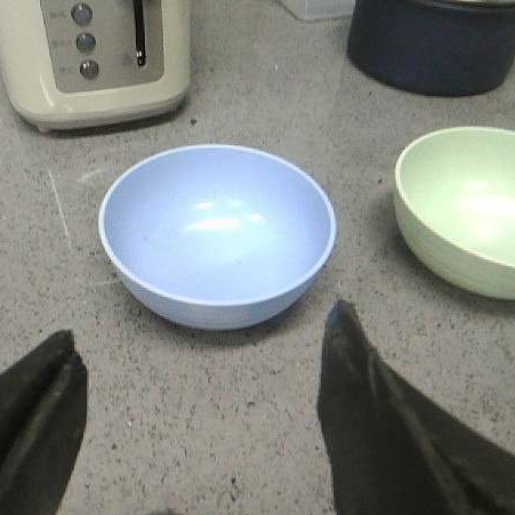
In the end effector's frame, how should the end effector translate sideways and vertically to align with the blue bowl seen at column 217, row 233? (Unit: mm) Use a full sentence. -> The in-plane displacement from the gripper axis to the blue bowl seen at column 217, row 233 amounts to 6 millimetres right and 47 millimetres down.
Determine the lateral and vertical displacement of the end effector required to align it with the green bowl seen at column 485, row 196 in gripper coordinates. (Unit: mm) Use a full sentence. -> In the gripper's frame, pointing the fingers straight at the green bowl seen at column 485, row 196 calls for a shift of 187 millimetres right and 28 millimetres down.
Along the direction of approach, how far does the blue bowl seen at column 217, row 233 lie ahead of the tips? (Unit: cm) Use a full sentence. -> Ignoring sideways offset, the blue bowl seen at column 217, row 233 is ahead of the fingertips along the gripper's axis by 25.4 centimetres.
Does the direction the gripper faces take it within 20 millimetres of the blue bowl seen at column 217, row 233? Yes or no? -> No
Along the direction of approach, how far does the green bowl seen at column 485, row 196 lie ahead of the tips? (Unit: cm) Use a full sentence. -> The axial distance from the jaws to the green bowl seen at column 485, row 196 is 26.9 centimetres.
